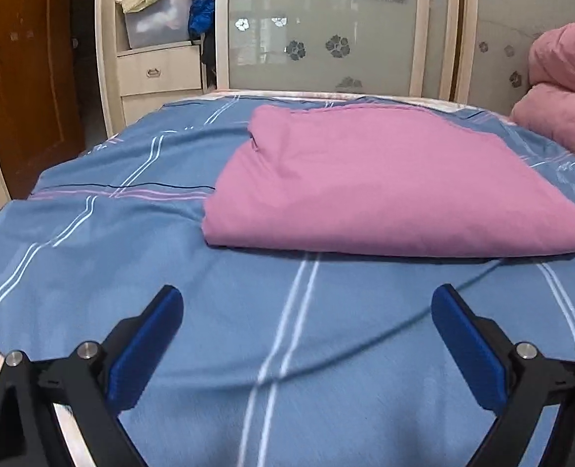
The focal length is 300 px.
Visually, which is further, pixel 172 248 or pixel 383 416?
pixel 172 248

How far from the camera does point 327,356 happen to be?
21.6 centimetres

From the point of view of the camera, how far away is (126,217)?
1.145 feet

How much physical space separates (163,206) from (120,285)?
0.433 ft

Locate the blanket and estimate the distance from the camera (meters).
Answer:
(306, 356), 0.216 meters

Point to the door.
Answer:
(24, 50)

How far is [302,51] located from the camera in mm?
1022

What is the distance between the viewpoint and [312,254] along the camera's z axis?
326 millimetres

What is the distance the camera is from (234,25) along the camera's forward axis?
3.168 ft

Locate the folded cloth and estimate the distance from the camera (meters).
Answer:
(385, 188), 0.309 meters

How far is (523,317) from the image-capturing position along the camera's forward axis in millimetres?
236

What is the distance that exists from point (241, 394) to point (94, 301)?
0.158 m

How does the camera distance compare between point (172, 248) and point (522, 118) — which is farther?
point (522, 118)

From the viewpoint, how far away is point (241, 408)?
0.609ft

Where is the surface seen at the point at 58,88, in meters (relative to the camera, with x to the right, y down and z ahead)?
(-1.650, -0.954, 1.502)

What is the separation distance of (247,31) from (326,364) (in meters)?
1.179

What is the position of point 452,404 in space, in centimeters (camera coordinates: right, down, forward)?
(11.9, 13.2, 17.6)

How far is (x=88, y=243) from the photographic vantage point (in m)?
0.314

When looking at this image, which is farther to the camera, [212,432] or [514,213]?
[514,213]

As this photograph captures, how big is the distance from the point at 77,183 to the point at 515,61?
63.74 inches
